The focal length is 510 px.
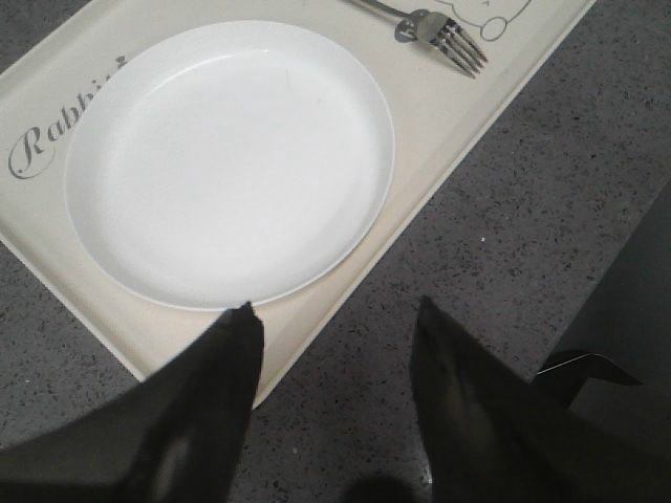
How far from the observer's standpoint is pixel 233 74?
0.330 meters

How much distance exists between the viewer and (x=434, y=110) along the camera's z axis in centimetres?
30.9

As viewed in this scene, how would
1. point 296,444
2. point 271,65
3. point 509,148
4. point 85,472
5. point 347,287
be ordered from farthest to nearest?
point 271,65, point 509,148, point 347,287, point 296,444, point 85,472

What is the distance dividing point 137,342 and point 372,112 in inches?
7.09

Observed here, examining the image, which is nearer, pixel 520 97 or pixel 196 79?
pixel 520 97

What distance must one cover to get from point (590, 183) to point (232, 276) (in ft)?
0.661

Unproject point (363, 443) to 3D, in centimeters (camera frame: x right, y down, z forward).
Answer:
(1.2, 10.0, 23.9)

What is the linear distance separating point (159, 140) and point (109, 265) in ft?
0.281

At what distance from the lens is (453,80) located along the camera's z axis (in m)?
0.317

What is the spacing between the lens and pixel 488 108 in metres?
0.307

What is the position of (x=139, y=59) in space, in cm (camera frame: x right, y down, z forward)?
(-12.0, -10.4, 31.7)

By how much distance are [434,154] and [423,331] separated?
20.2cm

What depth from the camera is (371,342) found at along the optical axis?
258 mm

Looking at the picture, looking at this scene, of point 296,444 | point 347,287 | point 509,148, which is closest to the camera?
point 296,444

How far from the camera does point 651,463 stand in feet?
0.213

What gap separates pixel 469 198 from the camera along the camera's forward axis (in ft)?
0.938

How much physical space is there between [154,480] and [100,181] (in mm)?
265

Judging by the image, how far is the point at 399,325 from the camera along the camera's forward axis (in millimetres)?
260

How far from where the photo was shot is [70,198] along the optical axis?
0.283 m

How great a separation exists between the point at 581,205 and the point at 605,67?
0.315 feet

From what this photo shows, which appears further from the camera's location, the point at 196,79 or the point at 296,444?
the point at 196,79

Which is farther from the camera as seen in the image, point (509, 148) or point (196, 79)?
point (196, 79)

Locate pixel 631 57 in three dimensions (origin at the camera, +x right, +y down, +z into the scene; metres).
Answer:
(0.179, -0.104, 0.314)
